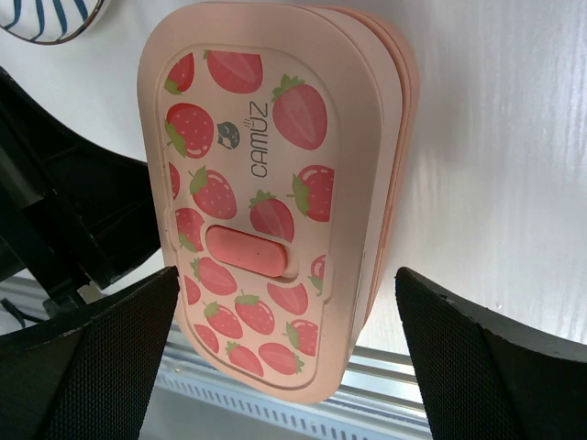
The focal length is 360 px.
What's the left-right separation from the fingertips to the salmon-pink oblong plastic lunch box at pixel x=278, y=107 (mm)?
Left: 1 millimeter
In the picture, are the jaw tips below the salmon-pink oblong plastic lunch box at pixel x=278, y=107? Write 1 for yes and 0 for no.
1
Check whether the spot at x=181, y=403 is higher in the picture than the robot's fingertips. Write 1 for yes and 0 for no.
0
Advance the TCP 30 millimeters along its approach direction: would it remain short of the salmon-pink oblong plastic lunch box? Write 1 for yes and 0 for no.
0
